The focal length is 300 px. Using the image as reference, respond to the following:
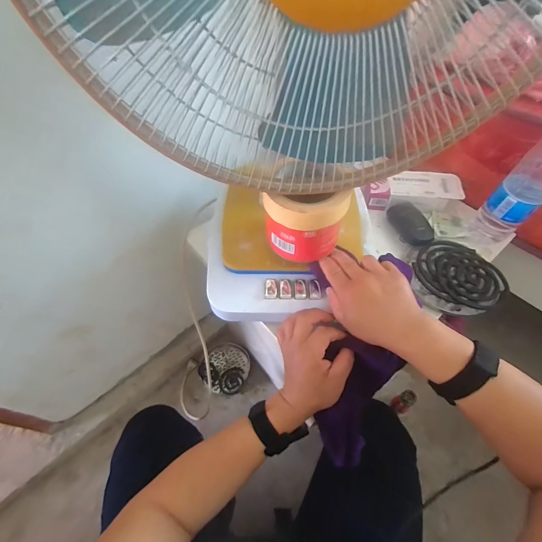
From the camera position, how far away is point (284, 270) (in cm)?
43.0

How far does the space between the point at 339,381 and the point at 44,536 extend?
2.658 ft

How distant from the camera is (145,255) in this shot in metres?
0.664

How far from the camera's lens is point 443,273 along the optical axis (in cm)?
47.0

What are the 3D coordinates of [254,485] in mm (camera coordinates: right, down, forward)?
(-40, 507, 703)

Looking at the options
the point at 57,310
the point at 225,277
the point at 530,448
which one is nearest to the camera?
the point at 530,448

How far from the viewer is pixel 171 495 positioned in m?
0.330

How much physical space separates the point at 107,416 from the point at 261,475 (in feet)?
1.351

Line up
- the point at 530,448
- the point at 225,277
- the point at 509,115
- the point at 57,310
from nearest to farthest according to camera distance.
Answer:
1. the point at 530,448
2. the point at 225,277
3. the point at 509,115
4. the point at 57,310

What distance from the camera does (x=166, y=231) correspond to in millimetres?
674

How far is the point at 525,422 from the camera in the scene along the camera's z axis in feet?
0.920

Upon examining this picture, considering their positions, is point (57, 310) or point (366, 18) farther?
point (57, 310)

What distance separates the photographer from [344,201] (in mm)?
330

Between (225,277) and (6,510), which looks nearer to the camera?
(225,277)

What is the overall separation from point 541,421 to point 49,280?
2.344 ft

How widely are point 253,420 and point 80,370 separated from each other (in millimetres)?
496

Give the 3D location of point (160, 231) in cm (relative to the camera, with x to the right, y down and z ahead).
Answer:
(-24.7, -8.8, 66.5)

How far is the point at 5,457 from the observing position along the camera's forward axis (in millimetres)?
701

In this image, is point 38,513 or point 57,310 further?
point 38,513

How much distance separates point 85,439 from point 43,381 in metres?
0.221

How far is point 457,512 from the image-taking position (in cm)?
65.8

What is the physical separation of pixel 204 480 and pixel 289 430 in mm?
112

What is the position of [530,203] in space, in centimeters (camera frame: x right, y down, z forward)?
(38.8, -10.1, 44.5)
